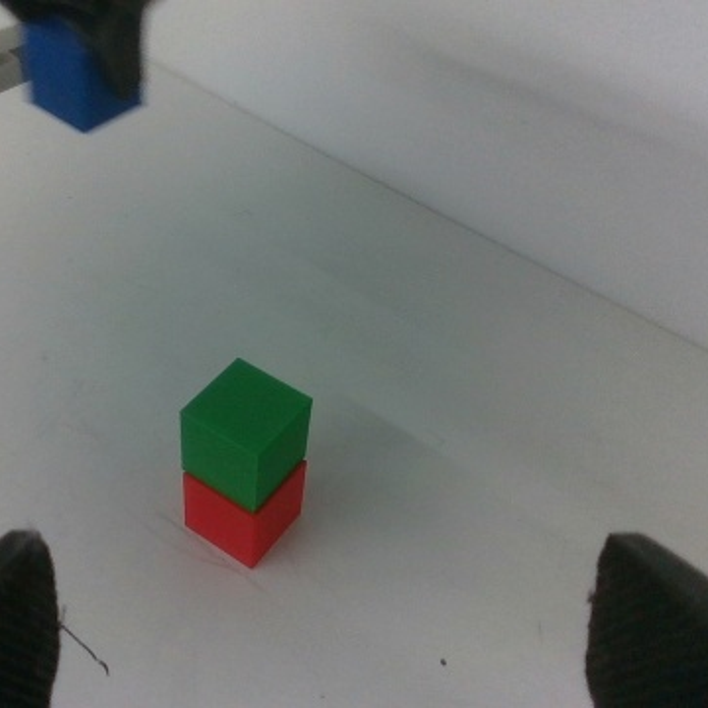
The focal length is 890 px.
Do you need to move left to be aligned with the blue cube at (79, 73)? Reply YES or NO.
YES.
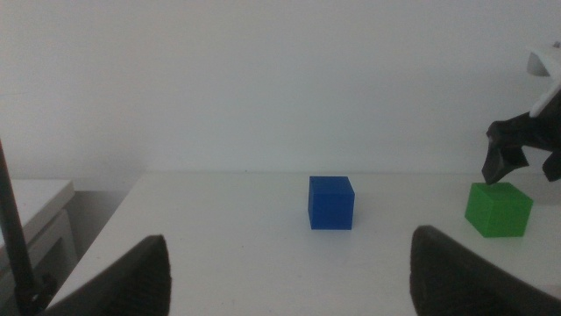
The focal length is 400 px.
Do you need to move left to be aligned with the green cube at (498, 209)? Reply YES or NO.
NO.
